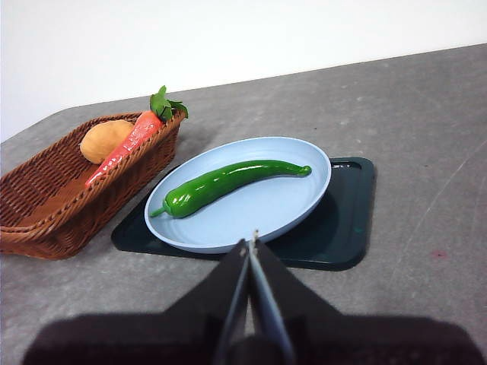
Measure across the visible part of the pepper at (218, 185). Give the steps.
Actual span ≈ 14.5 cm
Edge pixels: (162, 205), (289, 162)
Span in the image = √((289 − 162)² + (205 − 162)²) = 134 px
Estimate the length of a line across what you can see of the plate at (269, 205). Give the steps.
Actual span ≈ 18.9 cm
Edge pixels: (144, 219), (330, 170)
Span in the image = √((330 − 144)² + (219 − 170)²) = 192 px
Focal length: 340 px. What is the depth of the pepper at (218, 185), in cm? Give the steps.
Distance from the camera = focal length × actual span / span in the image = 340 × 14.5 / 134 = 36.8 cm
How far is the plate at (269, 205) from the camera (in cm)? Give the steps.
Distance from the camera = focal length × actual span / span in the image = 340 × 18.9 / 192 = 33.5 cm
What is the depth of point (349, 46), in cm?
67.5
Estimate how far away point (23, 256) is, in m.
0.397
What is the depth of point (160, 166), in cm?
49.2
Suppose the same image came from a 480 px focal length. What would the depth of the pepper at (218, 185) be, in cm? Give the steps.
Distance from the camera = focal length × actual span / span in the image = 480 × 14.5 / 134 = 51.9 cm
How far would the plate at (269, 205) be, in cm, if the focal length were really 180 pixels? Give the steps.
Distance from the camera = focal length × actual span / span in the image = 180 × 18.9 / 192 = 17.7 cm
